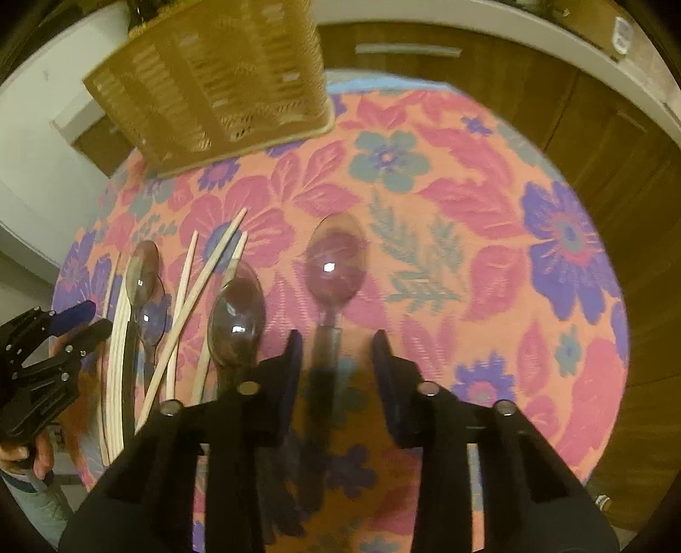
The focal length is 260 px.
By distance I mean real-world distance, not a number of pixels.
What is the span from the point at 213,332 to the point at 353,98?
0.765 ft

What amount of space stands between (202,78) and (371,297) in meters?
0.187

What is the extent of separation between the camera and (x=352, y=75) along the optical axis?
23.6cm

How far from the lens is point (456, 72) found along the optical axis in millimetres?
264

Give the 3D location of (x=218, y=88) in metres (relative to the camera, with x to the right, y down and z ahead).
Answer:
(-0.086, -0.133, 0.135)

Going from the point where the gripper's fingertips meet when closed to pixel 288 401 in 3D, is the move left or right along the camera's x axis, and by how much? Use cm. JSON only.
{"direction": "left", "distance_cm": 1.8}

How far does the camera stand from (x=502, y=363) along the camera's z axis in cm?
11.8

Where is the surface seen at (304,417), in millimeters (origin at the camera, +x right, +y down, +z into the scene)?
(-18, 73, 121)

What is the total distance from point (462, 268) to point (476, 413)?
90 mm

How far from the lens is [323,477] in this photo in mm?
107

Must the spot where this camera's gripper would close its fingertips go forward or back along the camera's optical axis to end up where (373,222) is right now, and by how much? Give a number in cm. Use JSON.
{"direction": "forward", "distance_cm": 2.8}

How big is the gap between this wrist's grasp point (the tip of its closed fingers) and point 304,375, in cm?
2.5

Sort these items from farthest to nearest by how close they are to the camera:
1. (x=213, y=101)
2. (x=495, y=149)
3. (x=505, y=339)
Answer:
(x=495, y=149), (x=213, y=101), (x=505, y=339)

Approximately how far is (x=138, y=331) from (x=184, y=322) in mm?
48

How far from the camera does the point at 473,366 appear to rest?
4.73 inches

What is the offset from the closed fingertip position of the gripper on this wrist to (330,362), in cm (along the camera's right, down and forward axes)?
(-0.5, 0.8, 0.1)

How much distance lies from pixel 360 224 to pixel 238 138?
12.9 centimetres

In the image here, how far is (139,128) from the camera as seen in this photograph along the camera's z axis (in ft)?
0.479

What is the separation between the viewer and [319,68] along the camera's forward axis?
141mm

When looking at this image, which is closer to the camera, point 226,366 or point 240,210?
point 226,366

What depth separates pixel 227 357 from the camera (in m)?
0.128

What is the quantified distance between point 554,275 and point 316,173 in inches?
7.15

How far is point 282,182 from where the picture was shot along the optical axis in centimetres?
17.9

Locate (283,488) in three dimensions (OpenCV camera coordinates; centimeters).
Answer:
(-3.0, 11.5, 10.5)

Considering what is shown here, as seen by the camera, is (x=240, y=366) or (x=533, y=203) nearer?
(x=240, y=366)

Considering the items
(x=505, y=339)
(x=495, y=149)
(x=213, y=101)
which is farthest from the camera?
(x=495, y=149)

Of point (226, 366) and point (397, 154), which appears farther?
point (397, 154)
